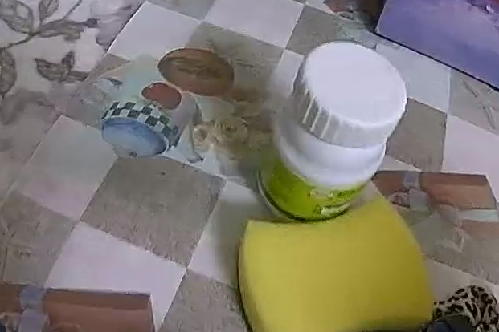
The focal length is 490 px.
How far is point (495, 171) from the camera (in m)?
0.318
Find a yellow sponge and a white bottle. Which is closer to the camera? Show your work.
Yellow sponge: pixel (320, 283), depth: about 23.6 cm
White bottle: pixel (337, 120), depth: about 19.9 cm
Depths: 19.9 < 23.6
Closer to the camera: white bottle
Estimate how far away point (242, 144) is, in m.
0.309
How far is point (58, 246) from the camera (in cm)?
26.3
